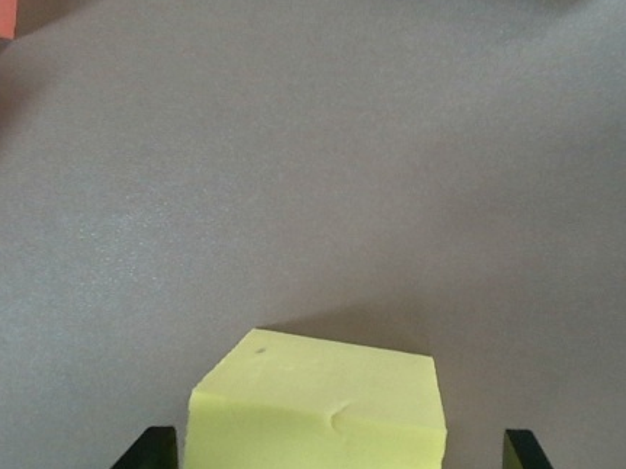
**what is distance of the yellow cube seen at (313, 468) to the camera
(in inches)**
5.2

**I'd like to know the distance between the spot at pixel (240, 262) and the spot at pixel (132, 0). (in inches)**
3.7

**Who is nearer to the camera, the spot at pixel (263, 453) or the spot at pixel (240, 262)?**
spot at pixel (263, 453)

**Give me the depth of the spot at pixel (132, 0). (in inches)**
7.6

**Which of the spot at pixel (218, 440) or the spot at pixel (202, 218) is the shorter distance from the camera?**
spot at pixel (218, 440)

